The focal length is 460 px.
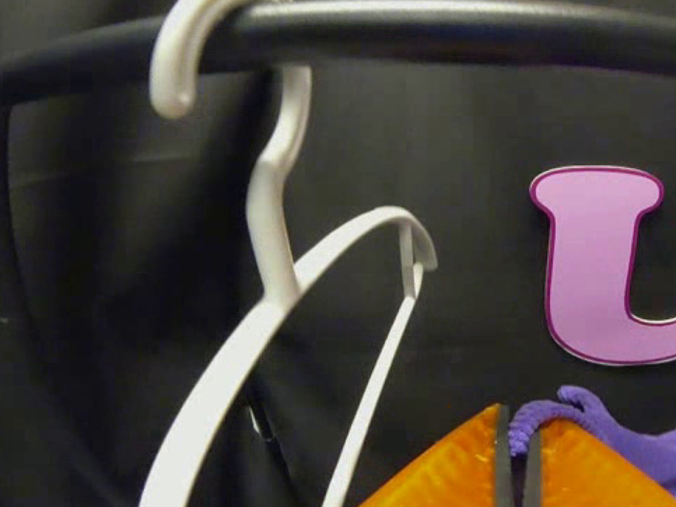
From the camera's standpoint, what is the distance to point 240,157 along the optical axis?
0.42 meters

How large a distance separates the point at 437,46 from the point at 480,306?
16.05 inches

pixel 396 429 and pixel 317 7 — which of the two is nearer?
pixel 317 7

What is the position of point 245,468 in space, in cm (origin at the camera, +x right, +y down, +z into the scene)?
(-14.2, 29.5, 49.5)

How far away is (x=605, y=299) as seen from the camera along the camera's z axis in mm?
420

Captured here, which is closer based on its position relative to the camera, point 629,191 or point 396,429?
point 629,191

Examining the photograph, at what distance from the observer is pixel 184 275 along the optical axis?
0.42 meters

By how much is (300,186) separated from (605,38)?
0.41 m

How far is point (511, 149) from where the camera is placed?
1.339 ft

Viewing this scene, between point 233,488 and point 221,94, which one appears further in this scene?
point 233,488

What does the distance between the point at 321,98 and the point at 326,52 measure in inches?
15.10

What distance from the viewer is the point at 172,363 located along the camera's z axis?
1.348 ft

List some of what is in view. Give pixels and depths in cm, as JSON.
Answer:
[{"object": "black rail", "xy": [518, 34], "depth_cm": 7.7}]

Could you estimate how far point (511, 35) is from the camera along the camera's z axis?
77 mm

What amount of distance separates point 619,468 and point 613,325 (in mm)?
412

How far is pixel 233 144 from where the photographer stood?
16.06 inches

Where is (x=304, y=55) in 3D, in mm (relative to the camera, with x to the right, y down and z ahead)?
(-10, -45, 85)

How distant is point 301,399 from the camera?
1.707ft
